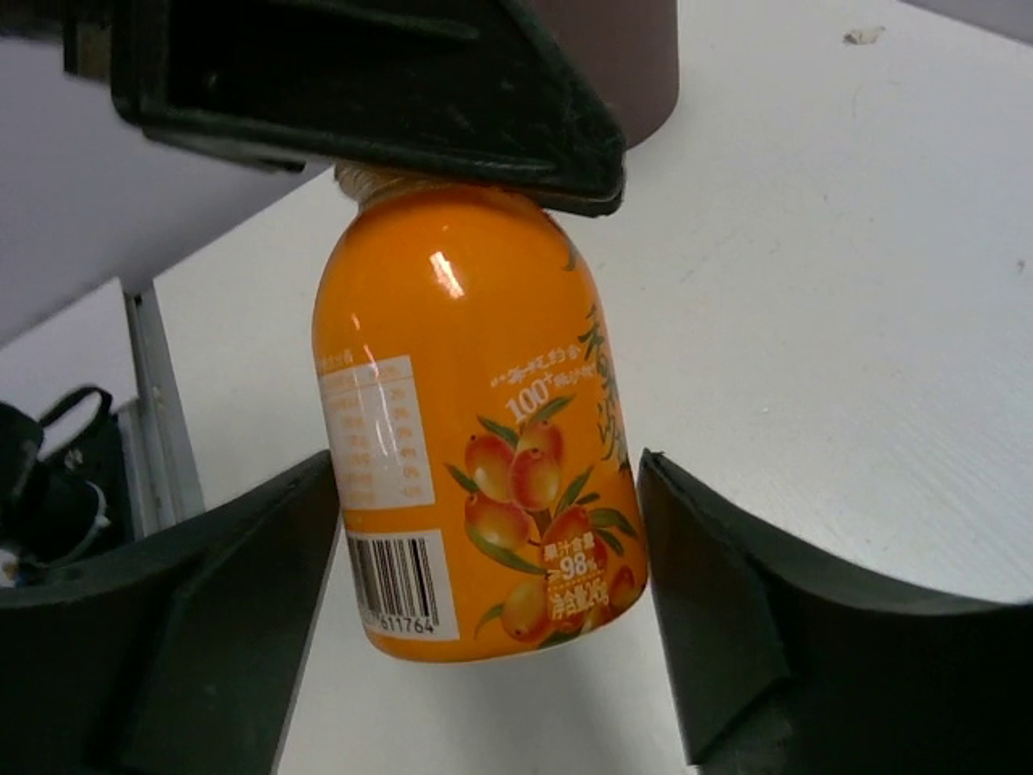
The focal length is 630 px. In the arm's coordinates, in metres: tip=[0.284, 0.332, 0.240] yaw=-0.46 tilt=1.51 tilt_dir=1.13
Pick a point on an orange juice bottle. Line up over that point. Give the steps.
Orange juice bottle: at (464, 364)
Going straight down, the gripper lands at: (490, 467)
Error right in the picture ~ 0.010 m, ignoring height (the point only appears left of the landing spot because of the viewpoint)
Error up in the picture ~ -0.004 m
Picture right, in the arm's axes = (cos(yaw), sin(yaw)) = (cos(-0.46), sin(-0.46)) = (0.896, -0.444)
Picture up, in the arm's axes = (-sin(yaw), cos(yaw)) = (0.444, 0.896)
Move = error right * picture right + error up * picture up = 0.010 * (0.896, -0.444) + (-0.004) * (0.444, 0.896) = (0.007, -0.008) m
Goal = tip + move = (0.284, 0.332) + (0.007, -0.008) = (0.291, 0.324) m
Distance to move = sqrt(0.007**2 + (-0.008)**2) = 0.011 m
Already lined up (within 0.02 m)? 0.011 < 0.02, so yes
